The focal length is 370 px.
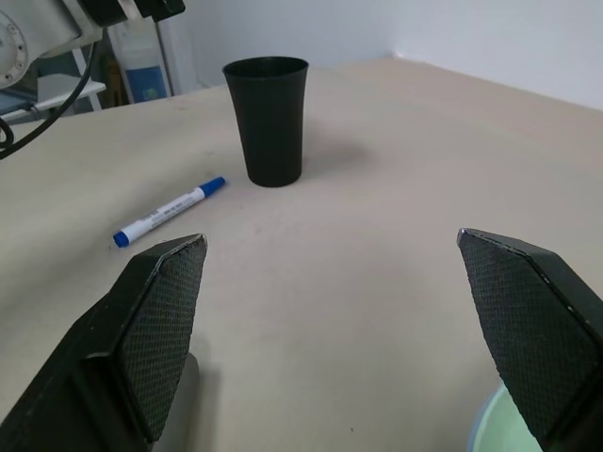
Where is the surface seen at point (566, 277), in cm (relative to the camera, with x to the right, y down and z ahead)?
(5.0, 1.0, 6.9)

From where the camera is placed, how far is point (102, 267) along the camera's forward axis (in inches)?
12.05

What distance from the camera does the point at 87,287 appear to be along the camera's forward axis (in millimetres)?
288

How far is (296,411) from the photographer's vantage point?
200 mm

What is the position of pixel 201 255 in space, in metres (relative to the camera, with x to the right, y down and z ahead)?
(-0.026, 0.008, 0.099)

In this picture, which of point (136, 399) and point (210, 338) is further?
point (210, 338)

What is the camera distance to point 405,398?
200 mm

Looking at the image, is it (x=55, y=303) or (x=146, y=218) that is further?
(x=146, y=218)

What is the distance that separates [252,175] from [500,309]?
34.3 centimetres

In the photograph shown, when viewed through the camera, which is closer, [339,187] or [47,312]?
[47,312]

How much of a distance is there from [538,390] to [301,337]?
18.1 centimetres

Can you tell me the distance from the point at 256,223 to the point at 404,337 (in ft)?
0.557

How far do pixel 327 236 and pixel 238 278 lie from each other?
8.6 cm

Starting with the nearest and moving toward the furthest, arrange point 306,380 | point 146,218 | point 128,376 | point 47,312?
point 128,376, point 306,380, point 47,312, point 146,218

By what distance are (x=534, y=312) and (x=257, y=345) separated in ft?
0.626

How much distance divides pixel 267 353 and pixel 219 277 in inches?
3.25

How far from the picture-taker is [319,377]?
21.6 centimetres

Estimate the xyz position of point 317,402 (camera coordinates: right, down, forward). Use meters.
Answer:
(0.010, 0.097, 0.204)

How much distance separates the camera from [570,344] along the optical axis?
0.202 feet

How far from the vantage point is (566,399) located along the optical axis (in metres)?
0.062

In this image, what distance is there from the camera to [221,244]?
1.064 feet

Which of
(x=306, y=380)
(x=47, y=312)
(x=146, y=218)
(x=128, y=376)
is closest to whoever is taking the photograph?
(x=128, y=376)

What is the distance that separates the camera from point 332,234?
1.072ft
